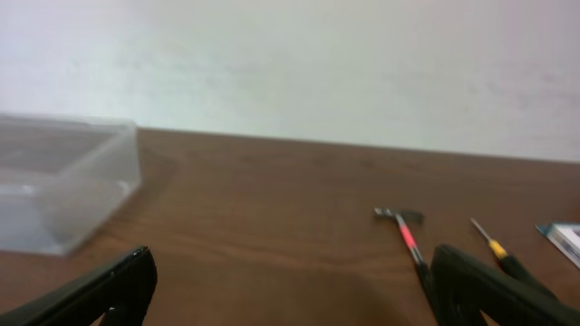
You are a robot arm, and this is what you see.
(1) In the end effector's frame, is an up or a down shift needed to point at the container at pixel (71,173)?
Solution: Down.
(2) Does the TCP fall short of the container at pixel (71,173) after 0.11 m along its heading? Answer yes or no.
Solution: Yes.
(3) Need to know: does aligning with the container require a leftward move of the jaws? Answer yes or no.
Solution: Yes.
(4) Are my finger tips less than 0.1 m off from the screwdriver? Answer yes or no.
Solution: No.
